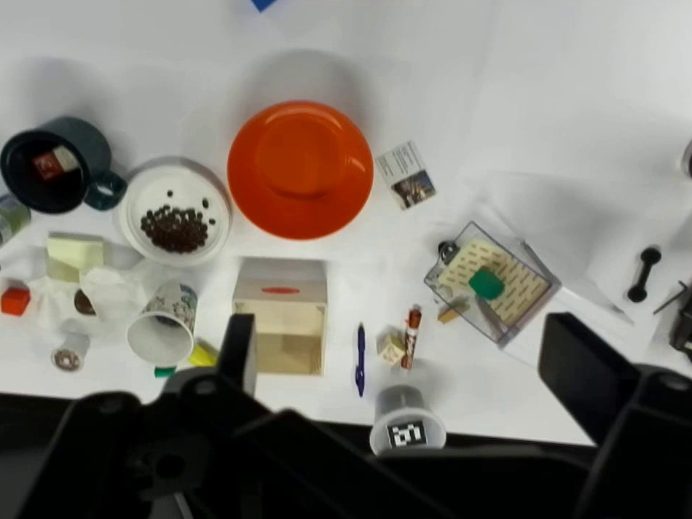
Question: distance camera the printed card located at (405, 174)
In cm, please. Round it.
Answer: 68 cm.

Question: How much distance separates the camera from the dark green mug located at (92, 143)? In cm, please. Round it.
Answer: 64 cm.

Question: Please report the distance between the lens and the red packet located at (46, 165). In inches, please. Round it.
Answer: 26 in.

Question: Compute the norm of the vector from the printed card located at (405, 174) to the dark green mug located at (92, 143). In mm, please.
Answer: 388 mm.

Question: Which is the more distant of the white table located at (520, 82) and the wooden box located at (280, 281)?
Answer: The wooden box.

